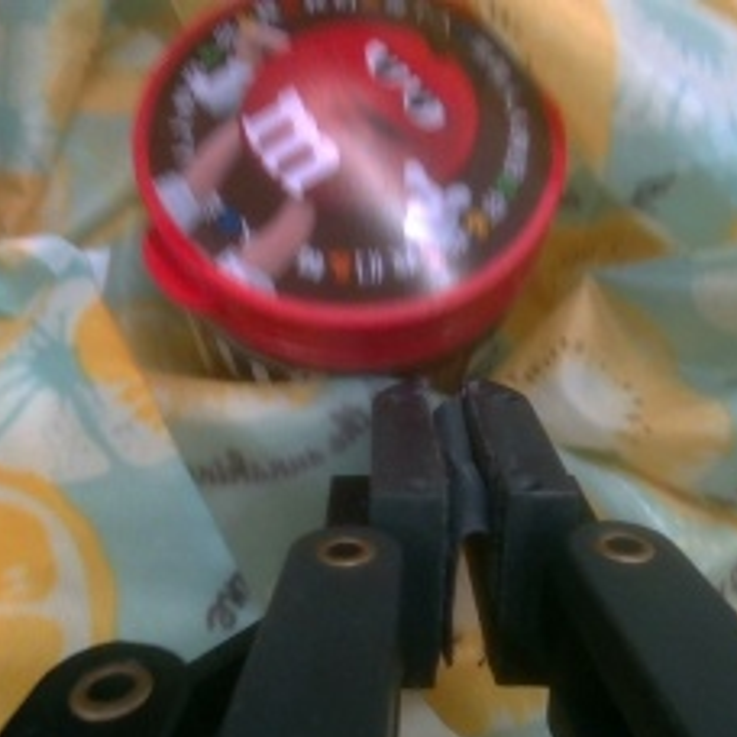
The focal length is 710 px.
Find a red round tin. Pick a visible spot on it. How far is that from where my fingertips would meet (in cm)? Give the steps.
Where the fingertips would meet: at (436, 429), depth ≈ 11.2 cm
Red round tin: at (350, 156), depth ≈ 10.0 cm
Ahead = object depth − fingertip depth = 10.0 − 11.2 = -1.2 cm
Right of the fingertips ≈ -1.3 cm
Down from the fingertips ≈ -4.0 cm
Total distance = √(ahead² + right² + down²) = √((-1.2)² + (-1.3)² + (-4.0)²) = 4.4 cm
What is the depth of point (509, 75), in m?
0.109
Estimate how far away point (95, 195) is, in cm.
14.8
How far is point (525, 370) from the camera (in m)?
0.114
